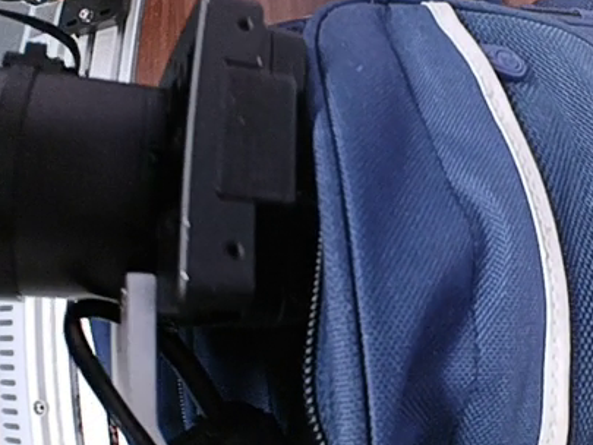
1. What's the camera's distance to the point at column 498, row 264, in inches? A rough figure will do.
In camera coordinates, the point at column 498, row 264 has a depth of 4 in.
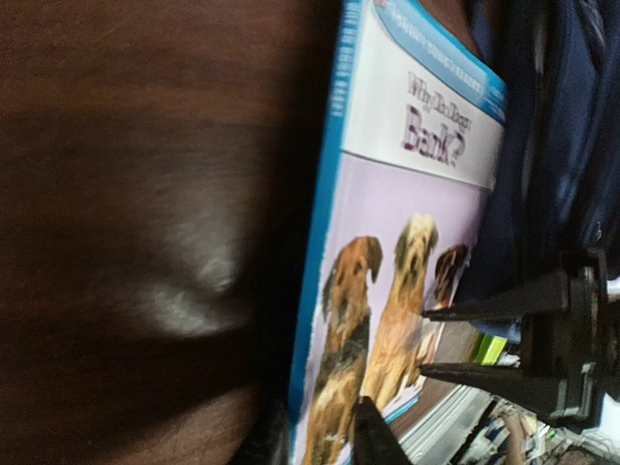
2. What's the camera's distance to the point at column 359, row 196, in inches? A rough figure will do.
In camera coordinates, the point at column 359, row 196 has a depth of 4 in.
